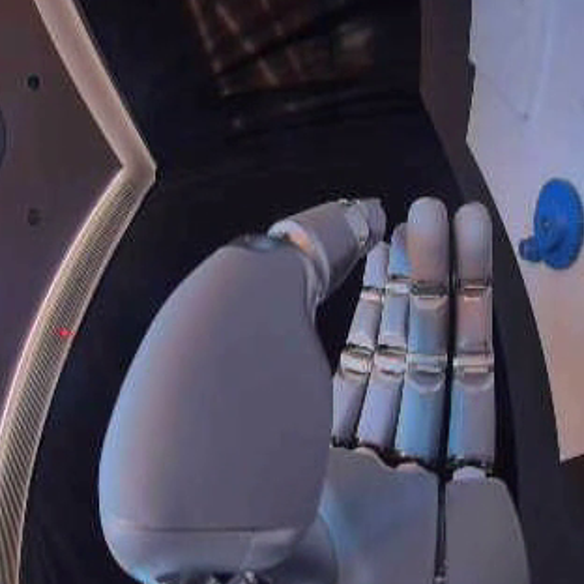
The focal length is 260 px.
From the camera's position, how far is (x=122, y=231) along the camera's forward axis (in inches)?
64.27

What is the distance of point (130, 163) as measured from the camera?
1755 mm

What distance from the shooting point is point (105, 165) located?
1.556 meters

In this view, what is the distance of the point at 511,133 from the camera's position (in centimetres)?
18.9

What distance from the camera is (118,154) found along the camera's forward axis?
5.453ft

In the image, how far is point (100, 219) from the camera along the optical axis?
4.887 feet

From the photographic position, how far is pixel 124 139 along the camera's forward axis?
5.607ft

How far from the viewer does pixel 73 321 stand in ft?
4.063
